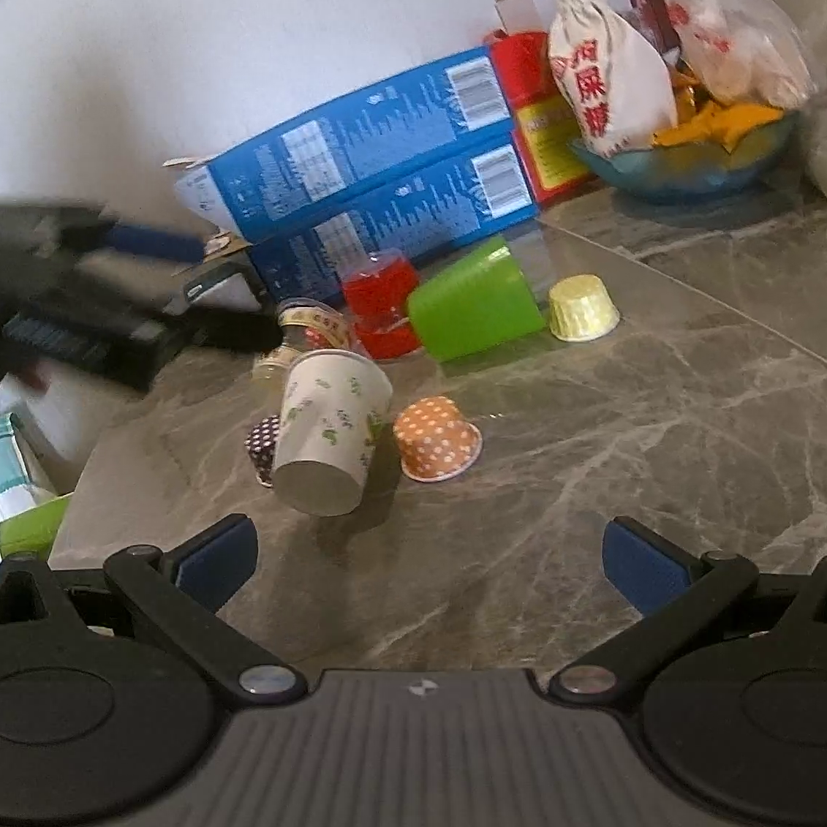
Does a band rising from the image's bottom edge touch the orange dotted cup seen at x=439, y=443 before it touches the green plastic cup seen at x=480, y=304? Yes.
Treated as a south-up map, would the green plastic cup seen at x=480, y=304 lie to the south of the orange dotted cup seen at x=439, y=443? Yes.
